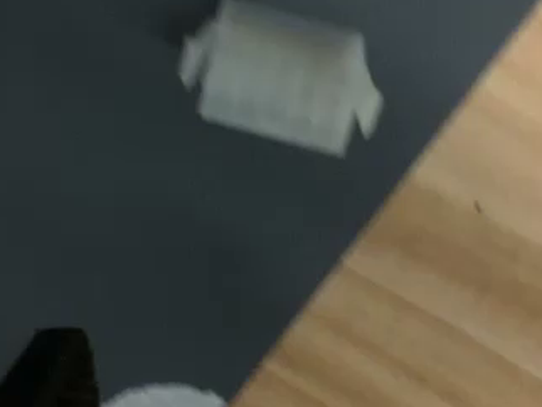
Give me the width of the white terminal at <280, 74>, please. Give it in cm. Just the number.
3
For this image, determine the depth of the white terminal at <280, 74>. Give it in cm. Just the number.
16
